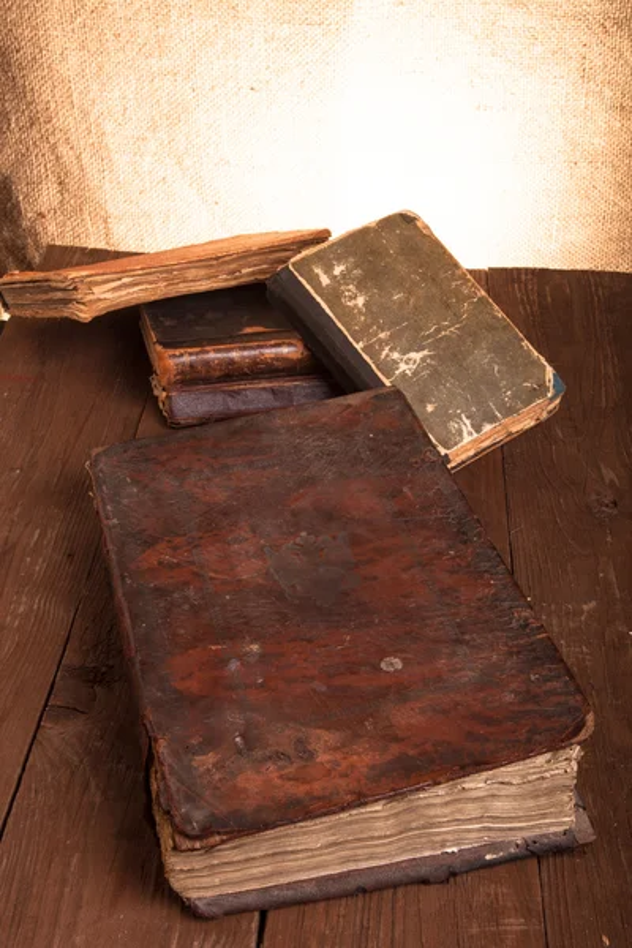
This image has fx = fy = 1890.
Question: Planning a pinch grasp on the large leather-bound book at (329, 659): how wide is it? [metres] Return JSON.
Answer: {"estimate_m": 0.22}

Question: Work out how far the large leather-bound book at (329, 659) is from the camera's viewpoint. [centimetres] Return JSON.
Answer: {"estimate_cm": 104}

